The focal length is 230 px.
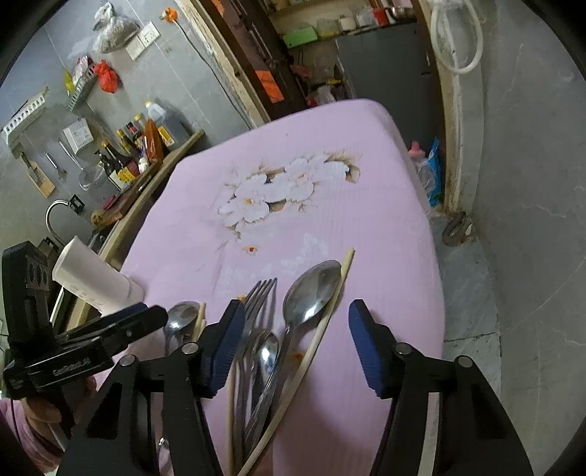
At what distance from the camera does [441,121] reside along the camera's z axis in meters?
0.655

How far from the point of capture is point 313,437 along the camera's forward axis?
0.096 metres

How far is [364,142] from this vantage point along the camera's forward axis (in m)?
0.249

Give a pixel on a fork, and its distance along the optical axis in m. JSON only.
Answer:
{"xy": [256, 304], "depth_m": 0.169}

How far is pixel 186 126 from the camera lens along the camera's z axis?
0.753 m

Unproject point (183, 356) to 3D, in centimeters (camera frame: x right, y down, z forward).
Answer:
(-4.2, 4.2, 7.1)

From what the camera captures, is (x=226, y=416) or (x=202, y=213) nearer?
(x=226, y=416)

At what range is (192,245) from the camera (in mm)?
265

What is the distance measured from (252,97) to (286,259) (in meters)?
0.737

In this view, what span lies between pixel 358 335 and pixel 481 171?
3.125ft

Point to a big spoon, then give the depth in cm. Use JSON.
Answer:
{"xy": [311, 289], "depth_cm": 14.7}

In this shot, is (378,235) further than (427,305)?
Yes

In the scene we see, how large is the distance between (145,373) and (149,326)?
96 millimetres

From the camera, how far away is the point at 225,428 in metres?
0.114

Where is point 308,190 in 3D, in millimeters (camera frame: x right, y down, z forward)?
(15, -61, 236)

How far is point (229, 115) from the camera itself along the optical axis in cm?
71.5

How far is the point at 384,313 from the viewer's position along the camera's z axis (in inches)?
5.08

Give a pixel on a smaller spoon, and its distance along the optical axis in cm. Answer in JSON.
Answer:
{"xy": [265, 353], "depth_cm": 14.1}

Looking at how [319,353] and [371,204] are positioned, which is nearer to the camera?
[319,353]

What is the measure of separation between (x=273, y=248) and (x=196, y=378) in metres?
0.142
